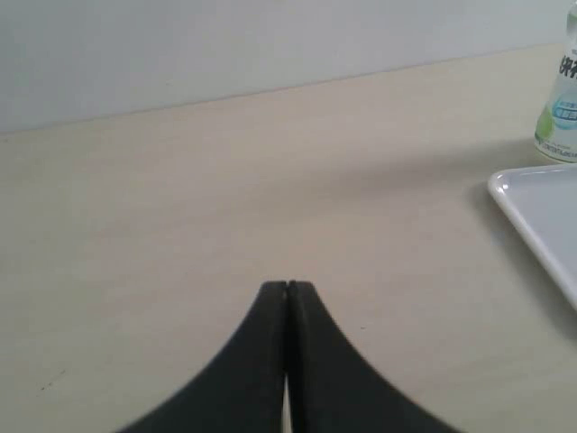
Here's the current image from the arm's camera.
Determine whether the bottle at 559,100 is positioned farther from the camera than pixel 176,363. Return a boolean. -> True
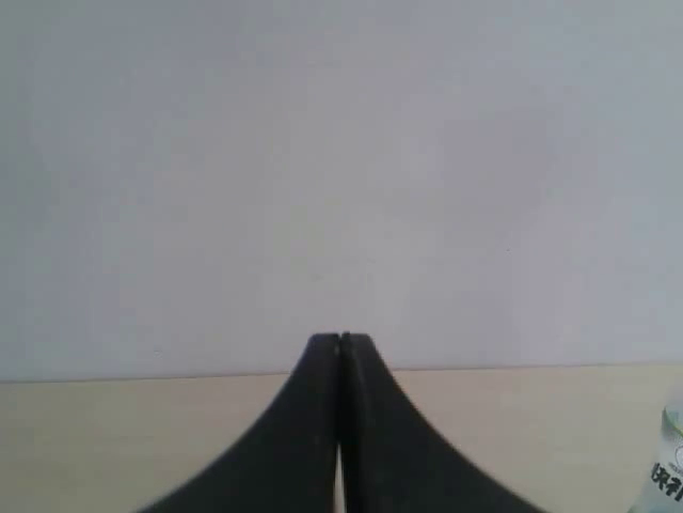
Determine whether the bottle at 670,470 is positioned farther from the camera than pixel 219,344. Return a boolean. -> False
